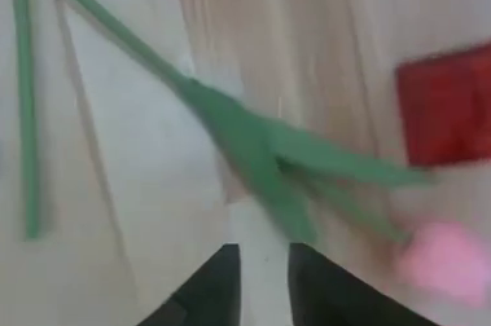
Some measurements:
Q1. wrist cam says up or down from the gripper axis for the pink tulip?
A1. down

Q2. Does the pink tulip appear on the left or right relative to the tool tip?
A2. right

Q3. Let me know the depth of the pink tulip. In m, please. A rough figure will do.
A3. 0.19 metres

